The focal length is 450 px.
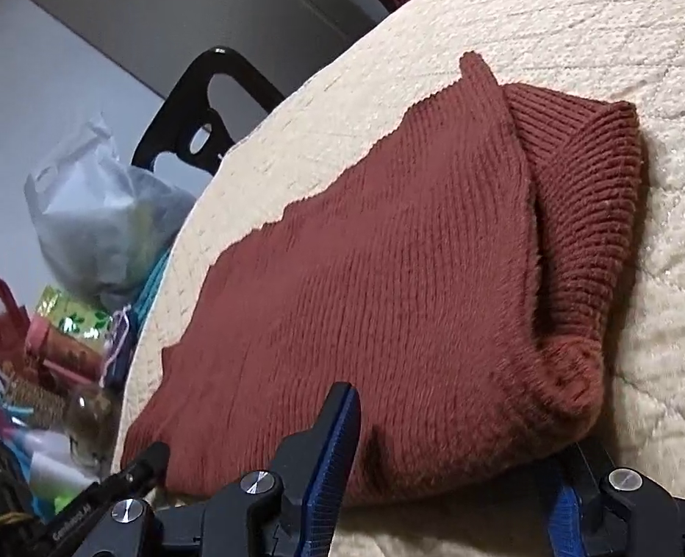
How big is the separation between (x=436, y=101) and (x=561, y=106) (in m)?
0.09

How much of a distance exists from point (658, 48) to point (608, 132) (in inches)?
2.78

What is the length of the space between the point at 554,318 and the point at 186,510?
10.0 centimetres

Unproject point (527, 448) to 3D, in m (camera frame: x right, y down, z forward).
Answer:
(0.039, 0.038, 0.088)

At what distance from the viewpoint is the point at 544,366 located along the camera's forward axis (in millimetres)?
94

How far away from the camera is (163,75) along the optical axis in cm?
118.5

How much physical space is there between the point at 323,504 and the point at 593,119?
0.447ft

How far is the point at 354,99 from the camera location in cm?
39.2

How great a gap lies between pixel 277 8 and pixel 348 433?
3.697 feet

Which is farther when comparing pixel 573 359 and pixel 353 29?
pixel 353 29

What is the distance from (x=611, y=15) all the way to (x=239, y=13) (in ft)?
3.50

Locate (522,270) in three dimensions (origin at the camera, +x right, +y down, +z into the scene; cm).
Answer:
(4.8, -0.2, 11.5)

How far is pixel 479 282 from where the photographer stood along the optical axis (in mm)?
129

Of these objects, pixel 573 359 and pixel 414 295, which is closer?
pixel 573 359

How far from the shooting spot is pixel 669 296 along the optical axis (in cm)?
9.7

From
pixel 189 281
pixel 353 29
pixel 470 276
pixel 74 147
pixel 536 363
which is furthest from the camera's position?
pixel 353 29

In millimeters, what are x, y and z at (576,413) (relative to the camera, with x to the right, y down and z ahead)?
(47, 28, 81)

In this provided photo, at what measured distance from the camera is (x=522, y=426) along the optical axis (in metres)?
0.09

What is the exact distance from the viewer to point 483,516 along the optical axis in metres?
0.11

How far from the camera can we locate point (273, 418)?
0.594ft

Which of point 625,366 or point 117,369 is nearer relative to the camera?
point 625,366

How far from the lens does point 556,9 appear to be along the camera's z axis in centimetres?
21.1

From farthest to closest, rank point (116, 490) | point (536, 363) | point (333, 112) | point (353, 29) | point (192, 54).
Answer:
point (192, 54)
point (353, 29)
point (333, 112)
point (116, 490)
point (536, 363)
